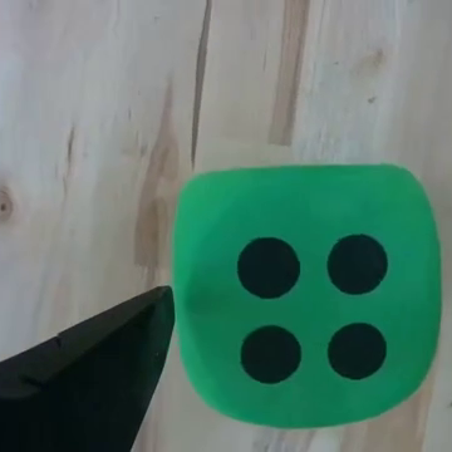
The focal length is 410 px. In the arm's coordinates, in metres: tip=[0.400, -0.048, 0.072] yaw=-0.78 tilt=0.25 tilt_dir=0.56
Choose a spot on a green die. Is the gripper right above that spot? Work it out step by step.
Green die: pixel (303, 305)
Going straight down, the gripper lands at: (321, 300)
Gap right in the image ≈ -0.005 m
Gap up in the image ≈ -0.001 m
Image right, in the arm's axes = (cos(yaw), sin(yaw)) = (cos(-0.78), sin(-0.78)) = (0.711, -0.703)
Image up, in the arm's axes = (-sin(yaw), cos(yaw)) = (0.703, 0.711)
Move = gap right × image right + gap up × image up = -0.005 × (0.711, -0.703) + (-0.001) × (0.703, 0.711) = (-0.004, 0.003) m
Target = tip + move = (0.400, -0.048) + (-0.004, 0.003) = (0.396, -0.045) m
Length of the move = √((-0.004)² + 0.003²) = 0.005 m
Lined up (within 0.02 m)? 0.005 < 0.02, so yes
